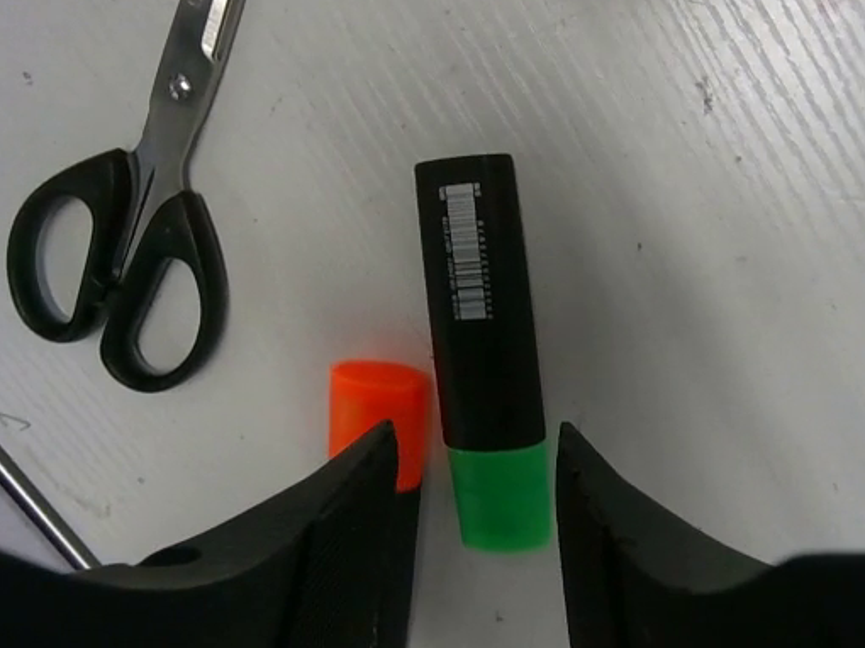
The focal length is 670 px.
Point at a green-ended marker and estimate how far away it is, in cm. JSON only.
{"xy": [470, 207], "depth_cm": 15.4}
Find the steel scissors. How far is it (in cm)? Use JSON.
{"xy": [131, 190], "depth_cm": 18.0}
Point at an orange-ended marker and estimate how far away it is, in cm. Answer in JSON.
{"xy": [372, 392], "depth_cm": 17.4}
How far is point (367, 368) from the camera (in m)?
0.181
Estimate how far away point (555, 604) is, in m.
0.204
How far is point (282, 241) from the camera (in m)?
0.180
